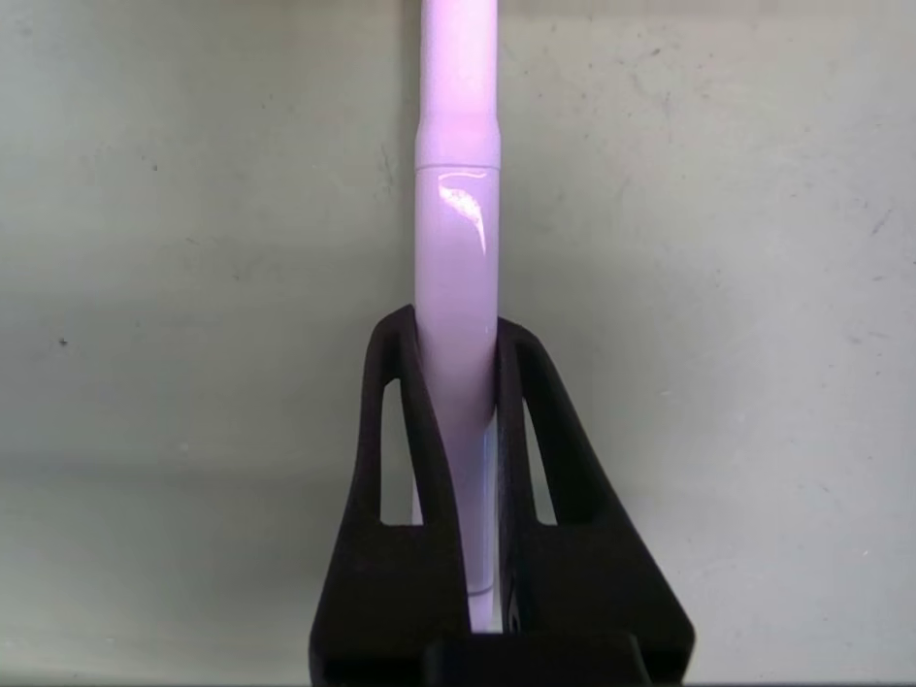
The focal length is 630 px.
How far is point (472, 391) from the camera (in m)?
0.146
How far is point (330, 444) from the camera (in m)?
0.135
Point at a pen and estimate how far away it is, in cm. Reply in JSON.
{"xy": [456, 263], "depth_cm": 14.2}
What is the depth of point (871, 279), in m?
0.126
